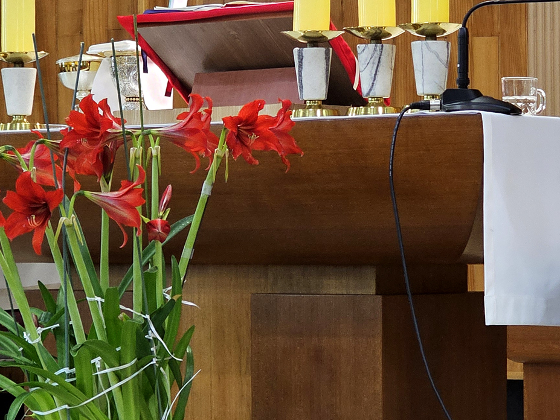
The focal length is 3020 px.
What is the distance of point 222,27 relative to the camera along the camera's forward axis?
5.67 m

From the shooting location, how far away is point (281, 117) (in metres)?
4.45

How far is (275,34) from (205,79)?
26 centimetres

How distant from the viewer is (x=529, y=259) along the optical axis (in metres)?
4.89

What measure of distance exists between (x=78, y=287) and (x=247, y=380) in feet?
3.43

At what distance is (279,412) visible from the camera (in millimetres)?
5466

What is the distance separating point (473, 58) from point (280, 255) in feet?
20.9

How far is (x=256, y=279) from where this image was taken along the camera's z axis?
18.7 feet

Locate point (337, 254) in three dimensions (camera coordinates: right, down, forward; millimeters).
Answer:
(100, 77, 5259)

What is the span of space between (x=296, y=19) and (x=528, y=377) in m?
4.21

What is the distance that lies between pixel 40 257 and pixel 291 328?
0.91 m

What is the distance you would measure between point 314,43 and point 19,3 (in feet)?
3.21

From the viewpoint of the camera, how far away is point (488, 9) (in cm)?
1138

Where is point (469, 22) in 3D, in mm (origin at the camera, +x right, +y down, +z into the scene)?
(735, -730, 11709)

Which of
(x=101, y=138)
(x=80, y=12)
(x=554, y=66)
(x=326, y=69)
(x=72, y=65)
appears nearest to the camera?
(x=101, y=138)

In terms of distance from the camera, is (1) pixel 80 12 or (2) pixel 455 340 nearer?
(2) pixel 455 340

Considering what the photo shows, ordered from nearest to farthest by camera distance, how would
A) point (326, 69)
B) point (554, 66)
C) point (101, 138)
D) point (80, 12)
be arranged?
point (101, 138) → point (326, 69) → point (80, 12) → point (554, 66)

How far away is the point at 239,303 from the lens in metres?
5.74

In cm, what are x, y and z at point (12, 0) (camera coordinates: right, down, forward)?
(-53, -42, 602)

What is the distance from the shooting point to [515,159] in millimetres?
4812

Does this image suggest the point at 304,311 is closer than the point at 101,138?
No

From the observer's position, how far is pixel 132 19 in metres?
5.67
